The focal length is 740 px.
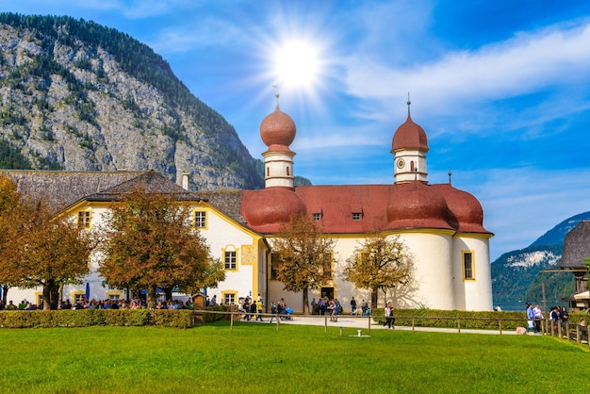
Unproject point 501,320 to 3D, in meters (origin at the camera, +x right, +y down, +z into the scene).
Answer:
(11.30, 6.72, 40.22)

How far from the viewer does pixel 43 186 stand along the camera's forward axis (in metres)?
58.6

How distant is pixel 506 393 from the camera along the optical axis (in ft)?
54.4

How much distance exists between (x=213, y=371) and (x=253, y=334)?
11960 mm

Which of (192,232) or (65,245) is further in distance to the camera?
(192,232)

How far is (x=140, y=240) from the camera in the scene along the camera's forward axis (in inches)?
1457

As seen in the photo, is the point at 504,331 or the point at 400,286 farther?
the point at 400,286

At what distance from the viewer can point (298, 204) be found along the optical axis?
6219 cm

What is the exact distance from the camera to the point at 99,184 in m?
59.6

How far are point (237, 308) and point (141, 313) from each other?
12367mm

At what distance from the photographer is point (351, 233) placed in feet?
201

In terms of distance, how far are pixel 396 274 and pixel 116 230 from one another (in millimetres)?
22972

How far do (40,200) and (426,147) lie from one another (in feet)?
113

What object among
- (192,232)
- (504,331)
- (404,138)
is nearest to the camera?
(504,331)

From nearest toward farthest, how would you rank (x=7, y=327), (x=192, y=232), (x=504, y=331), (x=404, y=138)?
(x=7, y=327) → (x=504, y=331) → (x=192, y=232) → (x=404, y=138)

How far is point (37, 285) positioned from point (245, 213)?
2535 cm

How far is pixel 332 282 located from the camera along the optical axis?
2383 inches

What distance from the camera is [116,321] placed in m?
34.1

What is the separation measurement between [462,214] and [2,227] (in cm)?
3573

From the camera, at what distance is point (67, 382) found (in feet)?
56.2

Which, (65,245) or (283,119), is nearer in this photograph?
(65,245)

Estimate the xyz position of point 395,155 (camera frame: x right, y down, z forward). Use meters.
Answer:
(9.05, -3.78, 66.38)

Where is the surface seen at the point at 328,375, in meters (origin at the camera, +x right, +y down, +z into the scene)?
(0.84, 4.51, 18.58)
